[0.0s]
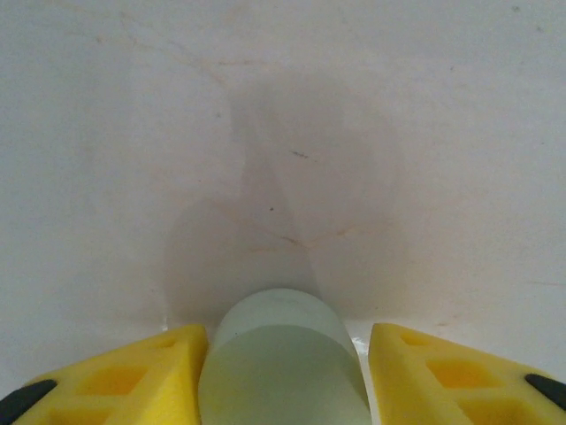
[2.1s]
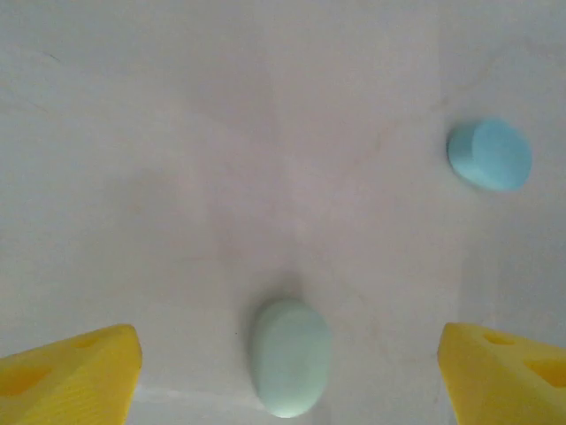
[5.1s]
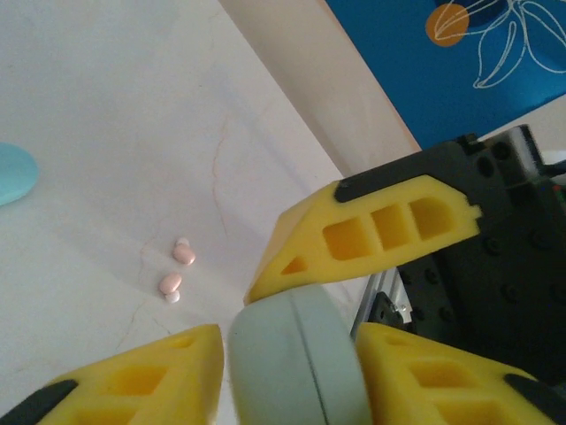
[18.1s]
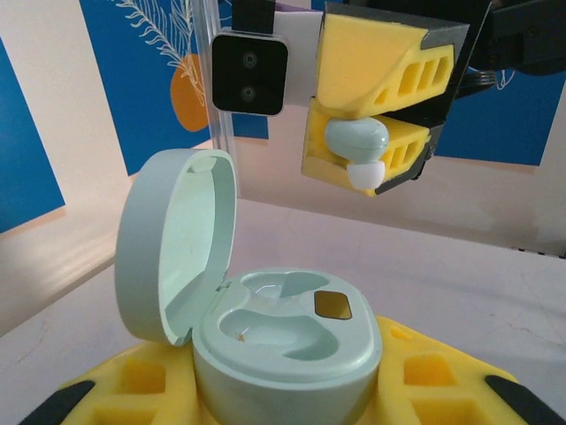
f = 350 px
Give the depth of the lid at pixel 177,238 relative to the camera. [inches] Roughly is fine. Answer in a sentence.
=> The lid at pixel 177,238 has a depth from the camera of 3 inches.
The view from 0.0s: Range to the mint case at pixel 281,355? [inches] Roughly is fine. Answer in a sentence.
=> The mint case at pixel 281,355 has a depth from the camera of 3 inches.
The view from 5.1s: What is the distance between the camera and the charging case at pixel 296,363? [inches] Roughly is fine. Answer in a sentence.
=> The charging case at pixel 296,363 appears at a camera distance of 3 inches.
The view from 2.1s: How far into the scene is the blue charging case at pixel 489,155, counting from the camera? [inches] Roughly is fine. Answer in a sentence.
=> The z-distance from the camera to the blue charging case at pixel 489,155 is 9 inches.
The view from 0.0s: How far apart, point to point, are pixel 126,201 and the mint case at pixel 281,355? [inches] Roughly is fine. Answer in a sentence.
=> The distance of pixel 126,201 from the mint case at pixel 281,355 is about 2 inches.
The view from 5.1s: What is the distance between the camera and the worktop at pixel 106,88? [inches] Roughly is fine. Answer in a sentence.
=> Judging by eye, the worktop at pixel 106,88 is 14 inches from the camera.
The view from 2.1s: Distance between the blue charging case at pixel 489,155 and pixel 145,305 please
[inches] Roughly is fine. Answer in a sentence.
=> The distance from the blue charging case at pixel 489,155 to pixel 145,305 is 9 inches.
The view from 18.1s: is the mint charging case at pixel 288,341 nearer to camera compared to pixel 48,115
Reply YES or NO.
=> YES
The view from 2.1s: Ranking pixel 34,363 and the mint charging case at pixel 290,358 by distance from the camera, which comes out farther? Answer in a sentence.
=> Depth comparison of pixel 34,363 and the mint charging case at pixel 290,358: the farther is the mint charging case at pixel 290,358.
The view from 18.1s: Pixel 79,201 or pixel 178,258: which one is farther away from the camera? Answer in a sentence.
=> Between pixel 79,201 and pixel 178,258, the one lying at greater depth is pixel 79,201.
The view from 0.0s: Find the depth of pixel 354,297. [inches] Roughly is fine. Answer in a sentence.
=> From where the picture was taken, pixel 354,297 is about 4 inches away.
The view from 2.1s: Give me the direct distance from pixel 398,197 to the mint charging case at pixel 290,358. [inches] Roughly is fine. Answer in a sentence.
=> The vector from pixel 398,197 to the mint charging case at pixel 290,358 has a length of 5 inches.
